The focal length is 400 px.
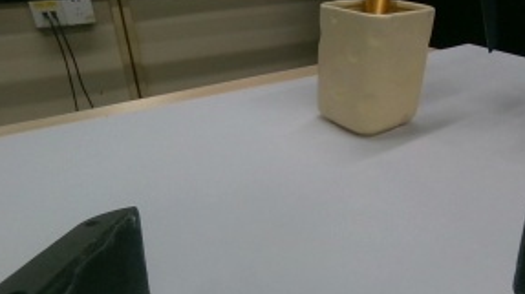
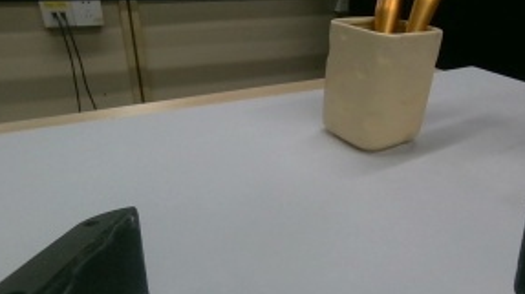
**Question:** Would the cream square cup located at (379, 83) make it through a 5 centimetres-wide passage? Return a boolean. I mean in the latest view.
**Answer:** false

